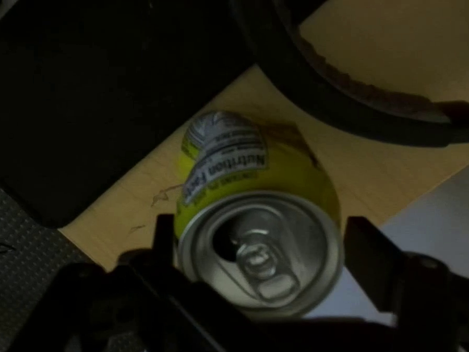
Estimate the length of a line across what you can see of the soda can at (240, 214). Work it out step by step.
Actual size ≈ 6.1 cm
Edge pixels: (176, 209), (340, 222)
Size in pixels = √((340 - 176)² + (222 - 209)²) = 165 px
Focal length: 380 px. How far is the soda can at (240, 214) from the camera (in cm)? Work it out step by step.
Depth = focal length · actual size / size in pixels = 380 · 6.1 / 165 = 14.0 cm
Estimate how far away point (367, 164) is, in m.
0.239
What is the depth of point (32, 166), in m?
0.246
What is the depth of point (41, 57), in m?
0.221
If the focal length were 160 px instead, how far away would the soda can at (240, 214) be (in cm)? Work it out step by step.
Depth = focal length · actual size / size in pixels = 160 · 6.1 / 165 = 5.9 cm
